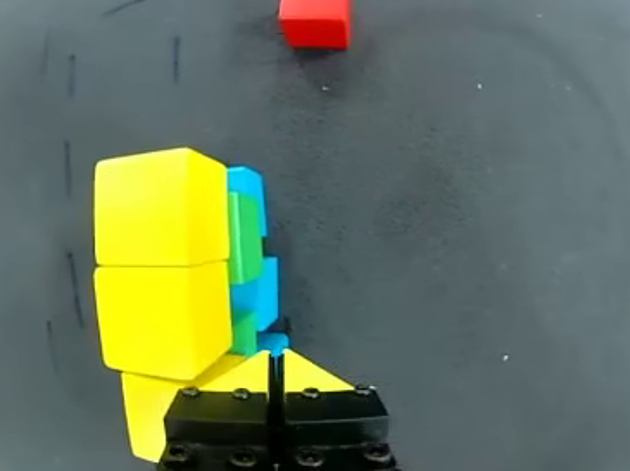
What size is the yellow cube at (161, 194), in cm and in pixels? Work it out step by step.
Physical size: about 2.9 cm
Edge pixels: (161, 150), (161, 264)
Apparent size = 264 - 150 = 114 px
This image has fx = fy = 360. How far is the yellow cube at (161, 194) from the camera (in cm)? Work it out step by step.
Distance from the camera = focal length * physical size / apparent size = 360 * 2.9 / 114 = 9.2 cm
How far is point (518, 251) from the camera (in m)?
0.147
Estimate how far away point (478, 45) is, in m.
0.154
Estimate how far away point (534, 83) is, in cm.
14.7
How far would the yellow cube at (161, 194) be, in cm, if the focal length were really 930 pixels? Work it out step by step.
Distance from the camera = focal length * physical size / apparent size = 930 * 2.9 / 114 = 23.7 cm
